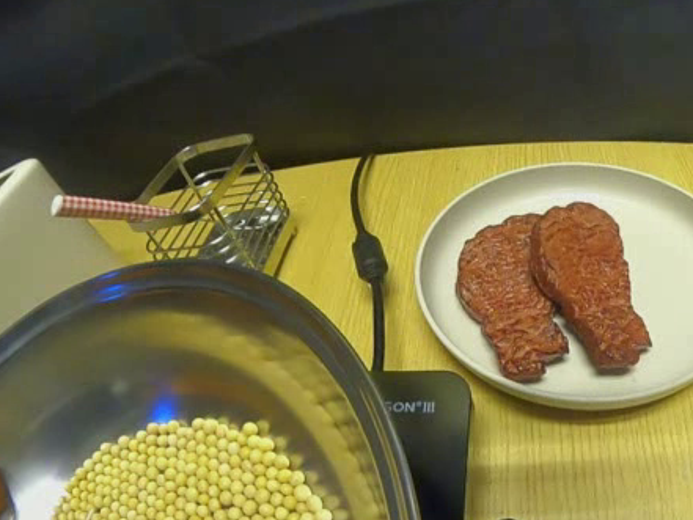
1. Please report the distance between the lens and the spot at (293, 514).
168 millimetres.
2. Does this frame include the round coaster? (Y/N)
N.
3. Where in the image can you see the plate?
(690, 269)
4. i need the depth for the spot at (682, 117)
366 millimetres.
